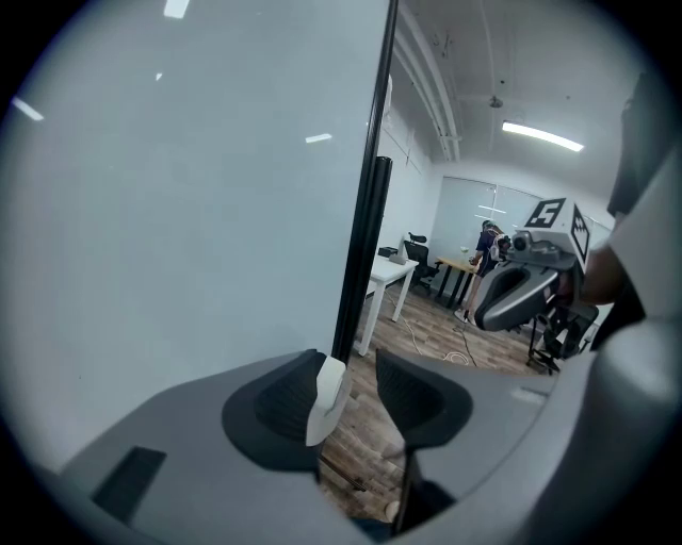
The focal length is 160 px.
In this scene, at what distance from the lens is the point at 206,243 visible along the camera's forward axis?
0.071m

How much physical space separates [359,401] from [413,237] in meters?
2.528

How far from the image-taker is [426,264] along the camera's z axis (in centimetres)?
267.9

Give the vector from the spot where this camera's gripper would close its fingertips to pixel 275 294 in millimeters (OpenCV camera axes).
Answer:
(-61, -36, 10)

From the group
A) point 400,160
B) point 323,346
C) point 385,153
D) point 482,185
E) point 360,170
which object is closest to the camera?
point 360,170

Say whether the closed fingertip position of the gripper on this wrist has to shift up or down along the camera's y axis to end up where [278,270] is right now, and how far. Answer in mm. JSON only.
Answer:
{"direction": "up", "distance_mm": 54}

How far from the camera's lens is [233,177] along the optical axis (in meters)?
0.070

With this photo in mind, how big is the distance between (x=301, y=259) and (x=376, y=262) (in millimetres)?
1327

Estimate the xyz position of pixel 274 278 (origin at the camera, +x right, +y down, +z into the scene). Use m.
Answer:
(-0.051, 0.005, 0.115)

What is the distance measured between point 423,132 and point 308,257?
338.9cm

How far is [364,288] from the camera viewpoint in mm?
208

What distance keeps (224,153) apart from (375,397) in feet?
4.413

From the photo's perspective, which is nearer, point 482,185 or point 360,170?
point 360,170

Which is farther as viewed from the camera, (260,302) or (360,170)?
(360,170)

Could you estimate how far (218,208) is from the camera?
0.231 feet

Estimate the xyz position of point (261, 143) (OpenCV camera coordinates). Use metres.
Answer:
(-0.047, -0.075, 0.073)

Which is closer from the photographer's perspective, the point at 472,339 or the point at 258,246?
the point at 258,246

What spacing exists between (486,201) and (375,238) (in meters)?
3.674

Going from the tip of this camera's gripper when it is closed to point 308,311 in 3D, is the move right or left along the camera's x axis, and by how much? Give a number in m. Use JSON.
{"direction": "left", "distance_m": 0.043}

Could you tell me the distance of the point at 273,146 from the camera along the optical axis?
0.258 ft

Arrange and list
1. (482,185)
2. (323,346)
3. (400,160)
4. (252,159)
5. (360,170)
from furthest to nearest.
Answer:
(482,185), (400,160), (323,346), (360,170), (252,159)

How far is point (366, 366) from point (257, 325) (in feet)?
4.441

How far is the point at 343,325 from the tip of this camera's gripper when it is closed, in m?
0.113

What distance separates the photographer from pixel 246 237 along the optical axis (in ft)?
0.291

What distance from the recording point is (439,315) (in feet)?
7.131

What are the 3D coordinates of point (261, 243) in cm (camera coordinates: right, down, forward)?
(-5.3, -1.9, 9.8)

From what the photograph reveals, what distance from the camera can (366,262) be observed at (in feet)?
0.632
